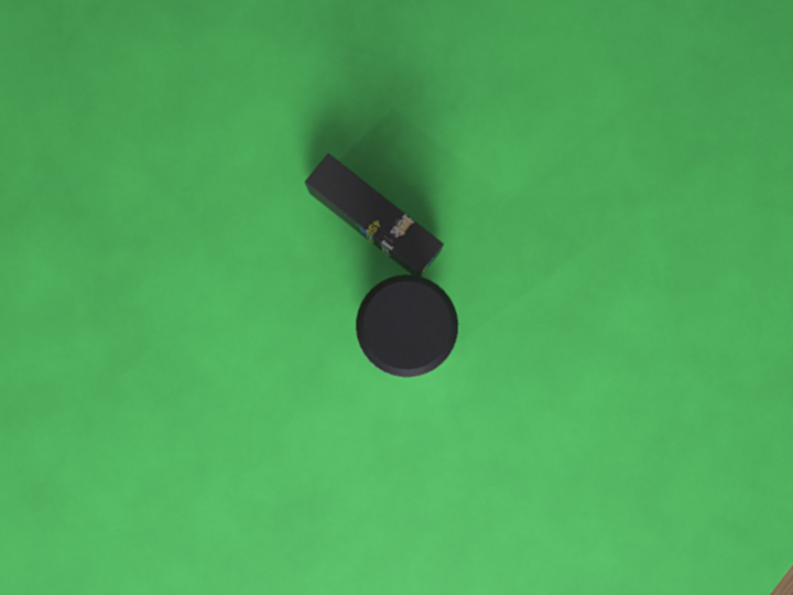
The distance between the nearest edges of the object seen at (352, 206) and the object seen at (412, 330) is 15 mm.
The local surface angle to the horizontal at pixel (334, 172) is 0°.
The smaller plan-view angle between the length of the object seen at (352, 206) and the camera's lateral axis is 39°.
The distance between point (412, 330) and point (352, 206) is 138 mm.
